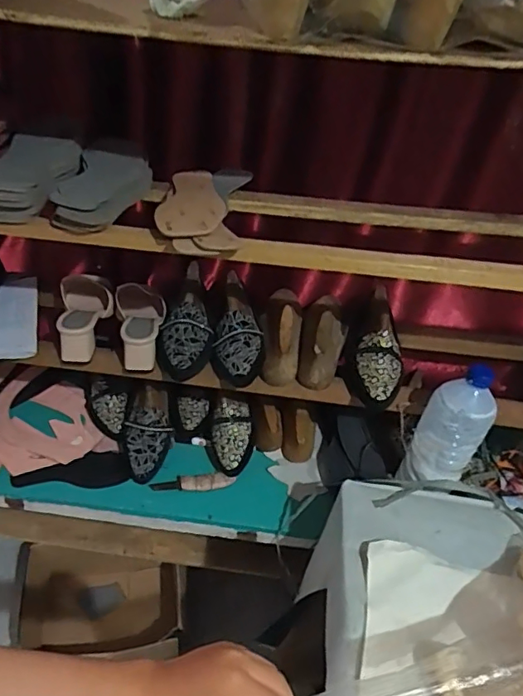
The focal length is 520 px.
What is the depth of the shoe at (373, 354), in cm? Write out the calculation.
Edge pixels: (373, 291), (387, 407)
Actual size across the line of sight: about 18.8 cm
Apparent size = sqrt((387 - 373)^2 + (407 - 291)^2) = 117 px
Distance from the camera = focal length * actual size / apparent size = 520 * 18.8 / 117 = 83.6 cm
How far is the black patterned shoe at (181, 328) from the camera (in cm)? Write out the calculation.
Edge pixels: (198, 264), (169, 377)
Actual size across the line of sight: about 19.7 cm
Apparent size = sqrt((198 - 169)^2 + (377 - 264)^2) = 117 px
Distance from the camera = focal length * actual size / apparent size = 520 * 19.7 / 117 = 87.6 cm
